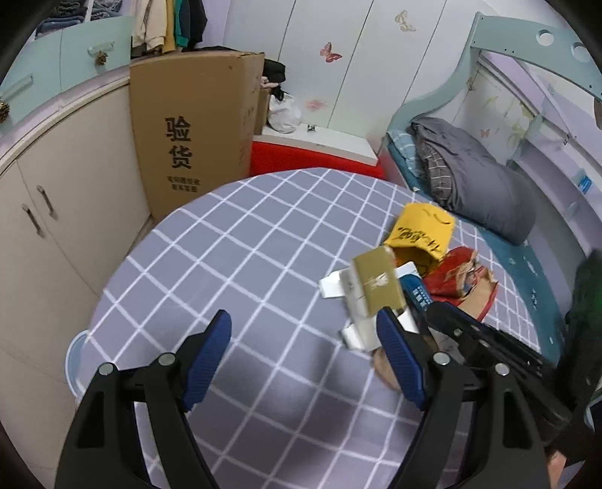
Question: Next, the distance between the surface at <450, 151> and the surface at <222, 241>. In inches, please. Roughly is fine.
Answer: 46 in

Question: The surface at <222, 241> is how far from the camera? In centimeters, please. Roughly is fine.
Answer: 20 cm

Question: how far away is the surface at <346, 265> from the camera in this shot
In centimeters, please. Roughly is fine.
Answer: 22 cm

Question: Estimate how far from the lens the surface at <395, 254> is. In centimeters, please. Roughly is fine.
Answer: 22 cm

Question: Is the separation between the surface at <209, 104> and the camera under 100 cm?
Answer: Yes

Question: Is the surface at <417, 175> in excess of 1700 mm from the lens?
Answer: No

